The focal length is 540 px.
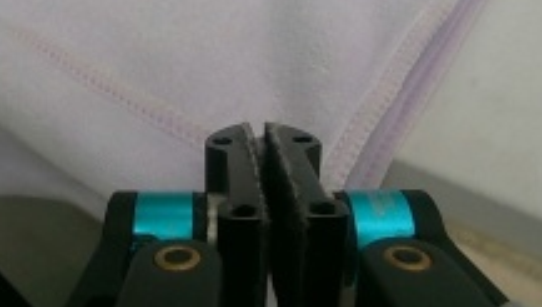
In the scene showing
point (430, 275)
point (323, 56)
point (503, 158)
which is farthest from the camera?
point (323, 56)

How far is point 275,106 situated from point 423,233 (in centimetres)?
9.1

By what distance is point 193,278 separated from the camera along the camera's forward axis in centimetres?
6.5

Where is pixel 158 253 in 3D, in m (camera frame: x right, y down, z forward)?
(-0.015, 0.013, 0.069)

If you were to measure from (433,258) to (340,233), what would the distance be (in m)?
0.012

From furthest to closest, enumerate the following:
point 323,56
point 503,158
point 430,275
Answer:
point 323,56
point 503,158
point 430,275

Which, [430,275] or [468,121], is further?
[468,121]

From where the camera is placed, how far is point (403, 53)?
0.562ft

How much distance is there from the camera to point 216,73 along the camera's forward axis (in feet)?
0.571

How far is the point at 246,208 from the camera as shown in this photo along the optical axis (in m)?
0.082

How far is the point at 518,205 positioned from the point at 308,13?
8.5 cm

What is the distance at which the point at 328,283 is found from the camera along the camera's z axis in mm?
78

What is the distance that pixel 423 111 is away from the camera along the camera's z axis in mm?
160

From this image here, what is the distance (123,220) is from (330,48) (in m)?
0.109

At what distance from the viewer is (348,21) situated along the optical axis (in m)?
0.179

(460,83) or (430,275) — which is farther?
(460,83)

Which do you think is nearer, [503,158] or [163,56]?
[503,158]

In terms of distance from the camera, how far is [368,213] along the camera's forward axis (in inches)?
3.28

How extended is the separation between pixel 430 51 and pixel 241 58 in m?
0.059

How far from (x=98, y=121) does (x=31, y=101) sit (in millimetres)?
22

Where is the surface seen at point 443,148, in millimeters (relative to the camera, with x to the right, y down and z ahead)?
(46, -1, 154)

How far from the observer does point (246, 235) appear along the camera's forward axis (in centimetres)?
7.8

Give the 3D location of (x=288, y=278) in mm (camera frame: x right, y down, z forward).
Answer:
(2, 19, 83)
